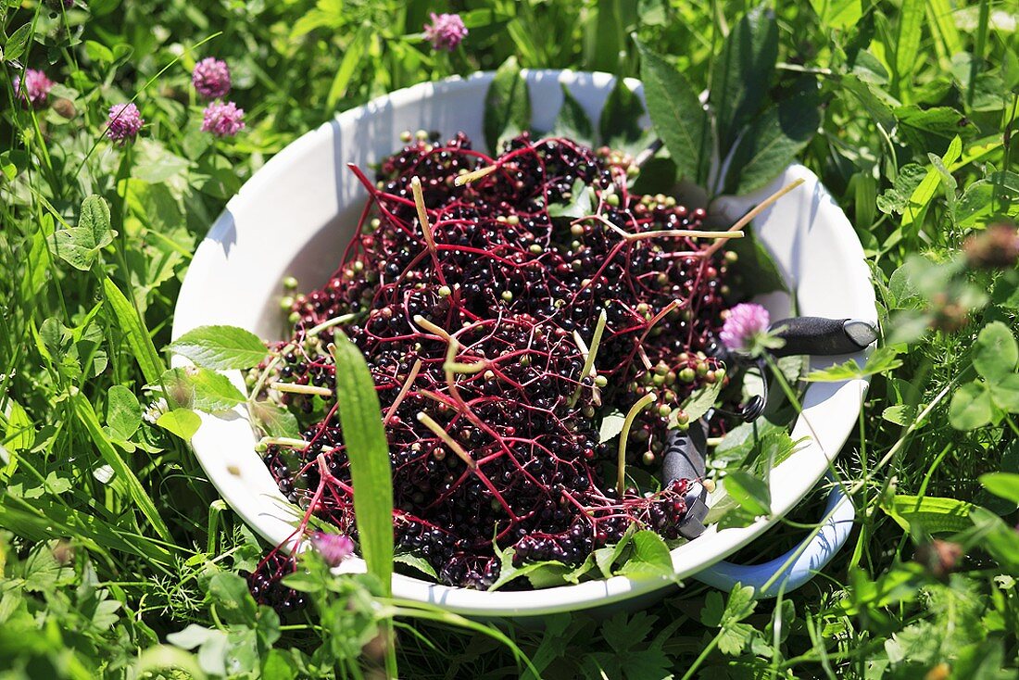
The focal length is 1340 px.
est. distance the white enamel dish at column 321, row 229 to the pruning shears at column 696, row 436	24.9 cm.
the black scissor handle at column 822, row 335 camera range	68.7 cm.
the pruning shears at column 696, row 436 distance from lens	72.1 cm.
